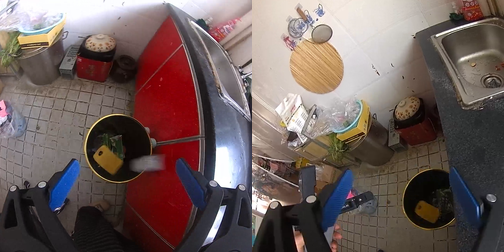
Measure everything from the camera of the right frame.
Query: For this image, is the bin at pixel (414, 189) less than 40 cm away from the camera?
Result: no
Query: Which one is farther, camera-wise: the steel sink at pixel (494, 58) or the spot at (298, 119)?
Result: spot at (298, 119)
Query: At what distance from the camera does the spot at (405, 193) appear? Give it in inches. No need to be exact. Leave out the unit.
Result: 21
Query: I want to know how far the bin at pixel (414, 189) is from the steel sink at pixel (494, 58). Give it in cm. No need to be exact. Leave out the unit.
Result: 73
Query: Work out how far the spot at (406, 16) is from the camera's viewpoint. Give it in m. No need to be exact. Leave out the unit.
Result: 0.65
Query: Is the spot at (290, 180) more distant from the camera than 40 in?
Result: yes
